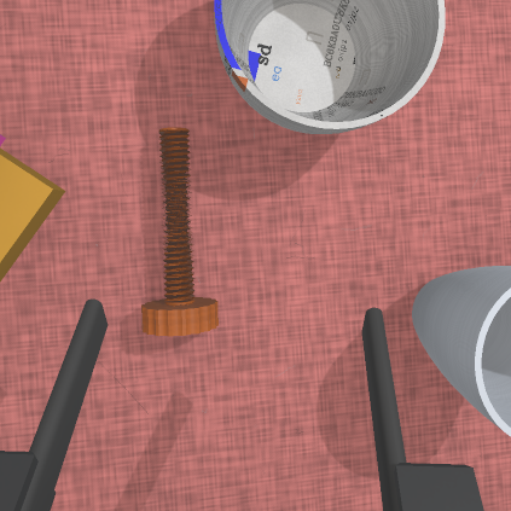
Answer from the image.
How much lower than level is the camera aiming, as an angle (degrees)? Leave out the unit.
83
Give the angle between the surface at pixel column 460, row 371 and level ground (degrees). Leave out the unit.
88
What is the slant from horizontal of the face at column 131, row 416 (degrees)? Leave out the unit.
0
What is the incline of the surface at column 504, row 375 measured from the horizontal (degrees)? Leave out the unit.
80
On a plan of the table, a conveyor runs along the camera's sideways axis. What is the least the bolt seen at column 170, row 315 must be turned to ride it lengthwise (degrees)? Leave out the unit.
88
